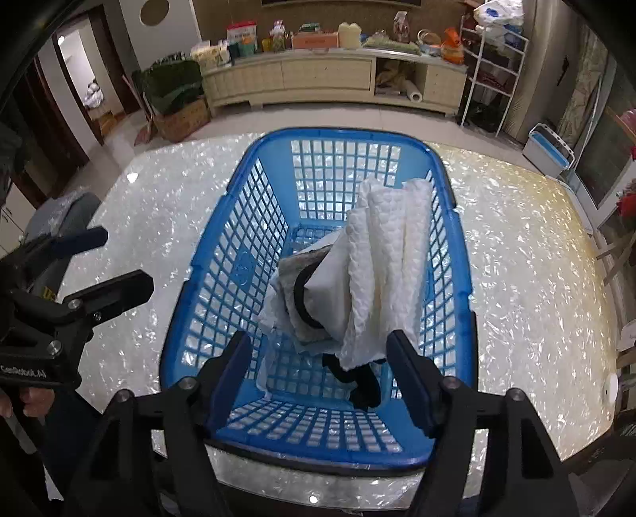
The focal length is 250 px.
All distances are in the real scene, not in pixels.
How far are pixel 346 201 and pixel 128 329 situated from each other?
0.342 m

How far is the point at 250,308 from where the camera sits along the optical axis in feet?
0.711

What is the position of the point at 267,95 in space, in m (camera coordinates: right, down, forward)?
(-0.340, -1.144, 1.263)

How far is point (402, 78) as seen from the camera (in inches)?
47.81

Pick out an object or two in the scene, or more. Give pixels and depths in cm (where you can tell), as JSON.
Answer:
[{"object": "black ring", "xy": [299, 294]}, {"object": "blue plastic basket", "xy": [254, 223], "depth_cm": 22.1}, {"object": "white quilted cloth", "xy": [390, 255], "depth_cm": 12.5}, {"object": "white shelf", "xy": [493, 64]}]

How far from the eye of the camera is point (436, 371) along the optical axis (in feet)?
0.260

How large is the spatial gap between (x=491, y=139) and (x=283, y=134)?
65.38 inches

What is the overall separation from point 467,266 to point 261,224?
0.186 metres

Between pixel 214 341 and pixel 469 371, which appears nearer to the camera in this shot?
pixel 469 371

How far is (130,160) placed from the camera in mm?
1306

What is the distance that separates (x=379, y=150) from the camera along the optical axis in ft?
0.688

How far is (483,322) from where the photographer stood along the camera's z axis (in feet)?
0.766

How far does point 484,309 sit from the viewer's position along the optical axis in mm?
241

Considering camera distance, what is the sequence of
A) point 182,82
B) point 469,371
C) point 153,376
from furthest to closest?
point 182,82 → point 153,376 → point 469,371

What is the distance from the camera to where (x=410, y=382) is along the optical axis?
8.2 centimetres

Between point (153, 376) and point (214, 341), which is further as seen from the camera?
point (153, 376)

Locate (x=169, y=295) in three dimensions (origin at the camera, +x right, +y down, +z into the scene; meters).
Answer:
(-0.201, 0.032, 0.280)

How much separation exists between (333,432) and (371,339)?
0.065 m
